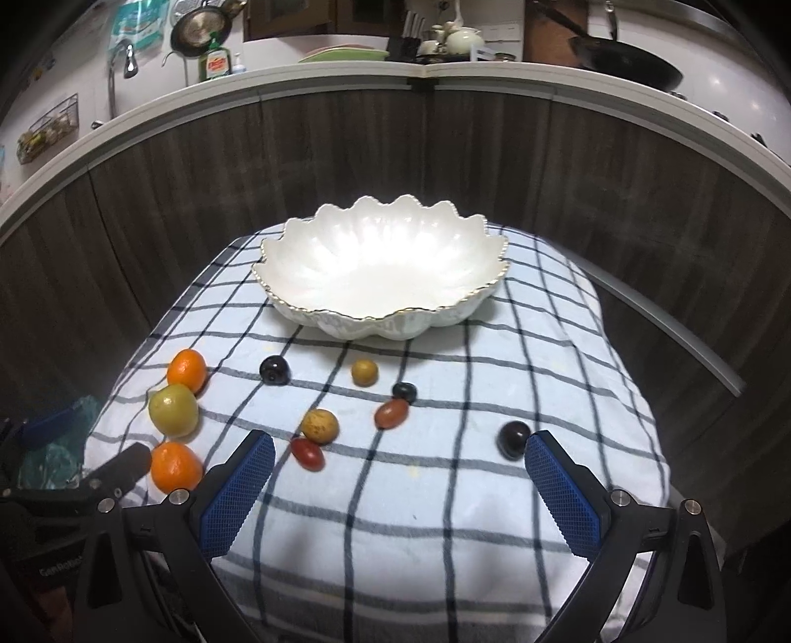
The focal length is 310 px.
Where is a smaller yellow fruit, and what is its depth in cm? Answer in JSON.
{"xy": [320, 425], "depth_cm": 20.9}
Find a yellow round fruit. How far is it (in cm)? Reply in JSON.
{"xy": [174, 405], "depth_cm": 19.4}
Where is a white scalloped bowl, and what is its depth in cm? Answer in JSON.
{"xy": [396, 268], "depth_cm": 39.3}
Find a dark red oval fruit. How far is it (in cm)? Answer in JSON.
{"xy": [306, 452], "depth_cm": 20.0}
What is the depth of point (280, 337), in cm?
30.9
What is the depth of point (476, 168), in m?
0.648
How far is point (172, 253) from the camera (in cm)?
51.8
